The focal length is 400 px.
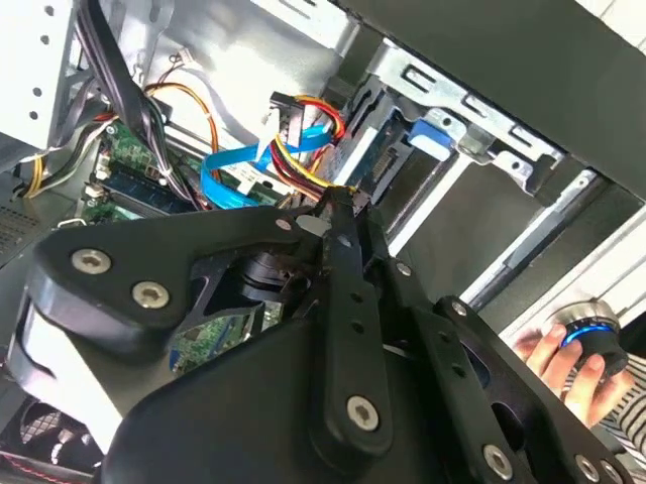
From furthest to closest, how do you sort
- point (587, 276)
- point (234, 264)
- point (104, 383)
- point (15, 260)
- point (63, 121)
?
1. point (587, 276)
2. point (15, 260)
3. point (63, 121)
4. point (234, 264)
5. point (104, 383)

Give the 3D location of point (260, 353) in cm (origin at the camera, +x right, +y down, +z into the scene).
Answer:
(-1.1, 2.1, 7.3)

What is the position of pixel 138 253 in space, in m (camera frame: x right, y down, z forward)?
(-0.035, 0.003, 0.076)

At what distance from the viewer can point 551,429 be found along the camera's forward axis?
0.085 m

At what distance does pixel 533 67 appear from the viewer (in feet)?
0.427

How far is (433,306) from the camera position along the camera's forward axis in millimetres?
117

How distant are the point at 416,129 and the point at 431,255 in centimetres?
13.6

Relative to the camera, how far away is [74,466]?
31.4 centimetres

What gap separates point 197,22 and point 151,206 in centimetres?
13.8

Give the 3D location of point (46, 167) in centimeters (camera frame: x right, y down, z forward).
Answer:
(-22.5, -6.0, 32.6)

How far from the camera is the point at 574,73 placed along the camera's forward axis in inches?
5.15

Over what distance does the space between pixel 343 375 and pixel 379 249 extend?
0.072m

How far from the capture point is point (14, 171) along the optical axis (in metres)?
0.333

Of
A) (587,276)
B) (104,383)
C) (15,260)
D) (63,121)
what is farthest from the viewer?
(587,276)

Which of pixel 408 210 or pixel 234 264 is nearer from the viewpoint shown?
pixel 234 264

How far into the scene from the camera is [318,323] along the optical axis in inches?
3.33

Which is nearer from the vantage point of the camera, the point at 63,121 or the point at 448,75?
the point at 448,75

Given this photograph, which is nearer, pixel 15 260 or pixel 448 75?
pixel 448 75

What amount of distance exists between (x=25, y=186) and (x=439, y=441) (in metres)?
0.372

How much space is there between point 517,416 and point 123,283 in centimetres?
9.2

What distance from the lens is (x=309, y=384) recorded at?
0.071 m

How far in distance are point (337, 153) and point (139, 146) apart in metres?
0.185

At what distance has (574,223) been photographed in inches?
6.31
